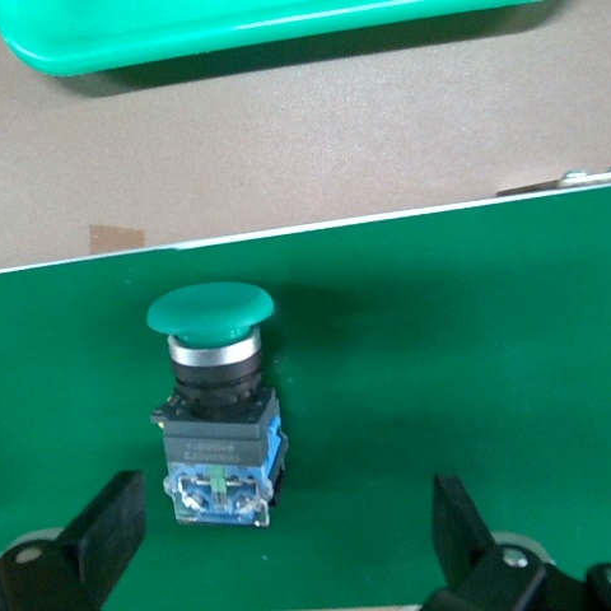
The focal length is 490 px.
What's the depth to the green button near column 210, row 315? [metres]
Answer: Looks like 0.154 metres.
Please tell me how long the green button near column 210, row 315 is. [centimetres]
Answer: I'd put the green button near column 210, row 315 at 4.0 centimetres.
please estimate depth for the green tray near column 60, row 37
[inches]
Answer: Close to 8.6 inches.
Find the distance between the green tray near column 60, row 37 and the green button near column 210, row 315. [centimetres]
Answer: 16.1 centimetres or so.
